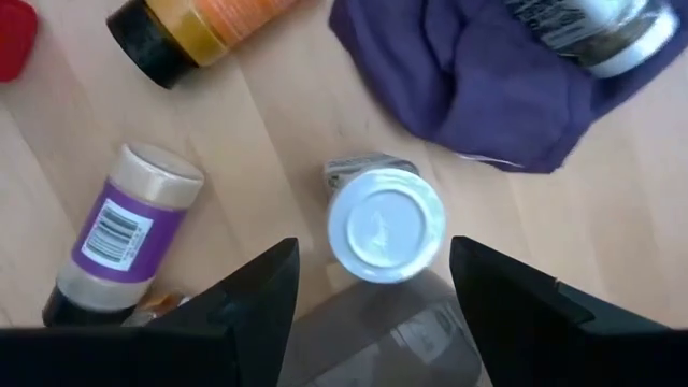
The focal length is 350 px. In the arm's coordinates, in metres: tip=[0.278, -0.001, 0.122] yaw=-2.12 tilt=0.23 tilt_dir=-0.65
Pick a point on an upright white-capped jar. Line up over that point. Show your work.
Upright white-capped jar: at (384, 225)
Going straight down, the gripper lands at: (370, 234)
Gap right in the picture: about 0.005 m
Gap up in the picture: about 0.003 m
Picture right, in the arm's axes = (cos(yaw), sin(yaw)) = (cos(-2.12), sin(-2.12)) = (-0.522, -0.853)
Picture up, in the arm's axes = (-sin(yaw), cos(yaw)) = (0.853, -0.522)
Move = gap right * picture right + gap up * picture up = 0.005 * (-0.522, -0.853) + 0.003 * (0.853, -0.522) = (0.000, -0.006) m
Target = tip + move = (0.278, -0.001) + (0.000, -0.006) = (0.278, -0.007) m
Distance to move = sqrt(0.000^2 + (-0.006)^2) = 0.006 m
Already lined up (within 0.02 m)? 0.006 < 0.02, so yes
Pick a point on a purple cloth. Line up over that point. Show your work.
Purple cloth: at (472, 74)
Going straight down, the gripper lands at: (370, 234)
Gap right in the picture: about 0.068 m
Gap up in the picture: about 0.076 m
Picture right, in the arm's axes = (cos(yaw), sin(yaw)) = (cos(-2.12), sin(-2.12)) = (-0.522, -0.853)
Picture up, in the arm's axes = (-sin(yaw), cos(yaw)) = (0.853, -0.522)
Move = gap right * picture right + gap up * picture up = 0.068 * (-0.522, -0.853) + 0.076 * (0.853, -0.522) = (0.029, -0.098) m
Target = tip + move = (0.278, -0.001) + (0.029, -0.098) = (0.307, -0.099) m
Distance to move = sqrt(0.029^2 + (-0.098)^2) = 0.102 m
Already lined up (within 0.02 m)? 0.102 >= 0.02, so no
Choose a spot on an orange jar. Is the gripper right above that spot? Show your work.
Orange jar: at (210, 26)
Going straight down, the gripper lands at: (370, 234)
Gap right in the picture: about -0.077 m
Gap up in the picture: about 0.093 m
Picture right, in the arm's axes = (cos(yaw), sin(yaw)) = (cos(-2.12), sin(-2.12)) = (-0.522, -0.853)
Picture up, in the arm's axes = (-sin(yaw), cos(yaw)) = (0.853, -0.522)
Move = gap right * picture right + gap up * picture up = -0.077 * (-0.522, -0.853) + 0.093 * (0.853, -0.522) = (0.120, 0.017) m
Target = tip + move = (0.278, -0.001) + (0.120, 0.017) = (0.398, 0.016) m
Distance to move = sqrt(0.120^2 + 0.017^2) = 0.121 m
Lined up (within 0.02 m)? 0.121 >= 0.02, so no
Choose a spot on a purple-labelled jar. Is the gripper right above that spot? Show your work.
Purple-labelled jar: at (118, 232)
Going straight down, the gripper lands at: (370, 234)
Gap right in the picture: about -0.129 m
Gap up in the picture: about -0.013 m
Picture right, in the arm's axes = (cos(yaw), sin(yaw)) = (cos(-2.12), sin(-2.12)) = (-0.522, -0.853)
Picture up, in the arm's axes = (-sin(yaw), cos(yaw)) = (0.853, -0.522)
Move = gap right * picture right + gap up * picture up = -0.129 * (-0.522, -0.853) + (-0.013) * (0.853, -0.522) = (0.056, 0.117) m
Target = tip + move = (0.278, -0.001) + (0.056, 0.117) = (0.334, 0.116) m
Distance to move = sqrt(0.056^2 + 0.117^2) = 0.130 m
Lined up (within 0.02 m)? 0.130 >= 0.02, so no
